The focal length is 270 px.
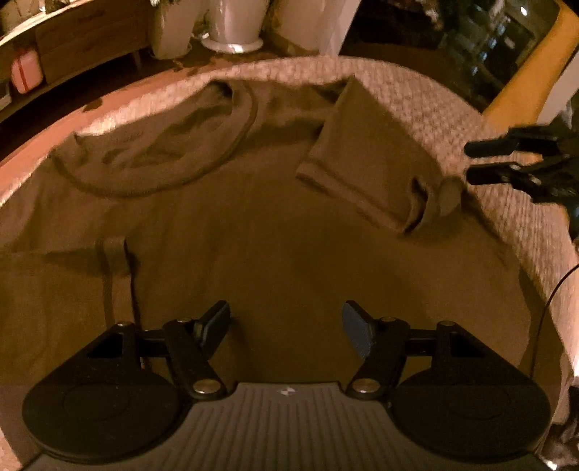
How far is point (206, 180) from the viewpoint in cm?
21.1

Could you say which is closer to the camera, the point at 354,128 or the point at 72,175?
the point at 72,175

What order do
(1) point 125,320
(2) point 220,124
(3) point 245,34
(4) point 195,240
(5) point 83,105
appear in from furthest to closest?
(3) point 245,34 → (5) point 83,105 → (2) point 220,124 → (4) point 195,240 → (1) point 125,320

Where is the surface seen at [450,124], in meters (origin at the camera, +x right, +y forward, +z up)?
(0.289, 0.388, 0.208)

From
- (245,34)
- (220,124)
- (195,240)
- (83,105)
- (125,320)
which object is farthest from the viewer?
(245,34)

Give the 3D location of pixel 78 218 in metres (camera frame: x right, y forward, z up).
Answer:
(-0.164, 0.168, 0.018)

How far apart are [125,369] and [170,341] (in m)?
0.02

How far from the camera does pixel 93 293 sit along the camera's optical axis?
5.83 inches

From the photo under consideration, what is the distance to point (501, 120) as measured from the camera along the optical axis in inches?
26.13

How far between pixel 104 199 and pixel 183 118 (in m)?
0.11

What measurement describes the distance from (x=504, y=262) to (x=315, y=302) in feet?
0.89

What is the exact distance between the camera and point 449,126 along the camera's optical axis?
382 mm

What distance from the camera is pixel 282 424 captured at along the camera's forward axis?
0.05 meters

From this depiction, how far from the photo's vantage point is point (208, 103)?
249 mm

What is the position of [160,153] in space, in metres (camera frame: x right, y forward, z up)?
(-0.110, 0.211, 0.077)

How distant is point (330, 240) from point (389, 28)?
2.57 metres

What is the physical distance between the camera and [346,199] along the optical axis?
0.23 meters

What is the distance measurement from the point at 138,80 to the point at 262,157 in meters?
1.17

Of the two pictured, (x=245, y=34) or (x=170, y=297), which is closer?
(x=170, y=297)

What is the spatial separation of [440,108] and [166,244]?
0.51m

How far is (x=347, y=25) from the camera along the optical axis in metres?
1.09

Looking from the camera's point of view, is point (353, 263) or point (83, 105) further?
point (83, 105)

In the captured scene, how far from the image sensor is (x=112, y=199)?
0.602 ft
